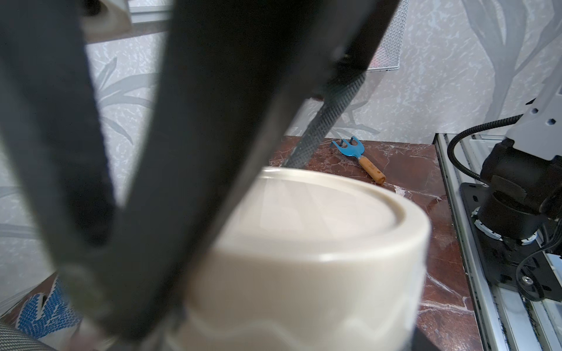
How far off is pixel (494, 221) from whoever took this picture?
30.6cm.
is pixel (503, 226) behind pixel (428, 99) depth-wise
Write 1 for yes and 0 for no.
0
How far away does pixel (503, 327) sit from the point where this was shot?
24.2cm.
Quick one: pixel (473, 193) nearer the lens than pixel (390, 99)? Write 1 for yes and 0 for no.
1
